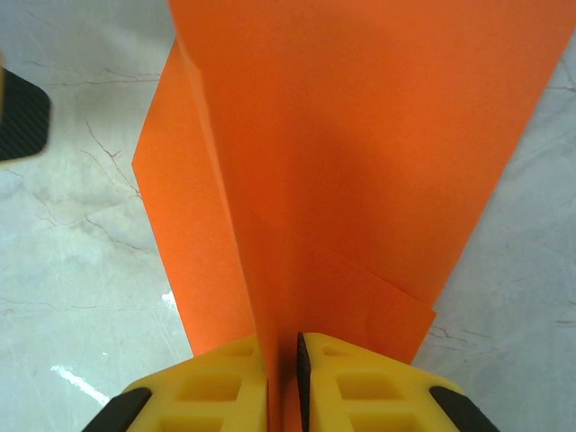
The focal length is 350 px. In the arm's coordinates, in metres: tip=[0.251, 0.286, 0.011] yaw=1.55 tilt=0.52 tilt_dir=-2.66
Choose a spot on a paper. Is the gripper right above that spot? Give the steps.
Paper: at (360, 171)
Where the gripper would land: (289, 350)
Error right in the picture ≈ 0.018 m
Error up in the picture ≈ 0.046 m
Picture right, in the arm's axes = (cos(yaw), sin(yaw)) = (cos(1.55), sin(1.55)) = (0.021, 1.000)
Picture up, in the arm's axes = (-sin(yaw), cos(yaw)) = (-1.000, 0.021)
Move = error right · picture right + error up · picture up = 0.018 · (0.021, 1.000) + 0.046 · (-1.000, 0.021) = (-0.046, 0.019) m
Goal = tip + move = (0.251, 0.286) + (-0.046, 0.019) = (0.205, 0.305) m
Distance to move = √((-0.046)² + 0.019²) = 0.050 m
Lined up (within 0.02 m)? 0.050 ≥ 0.02, so no
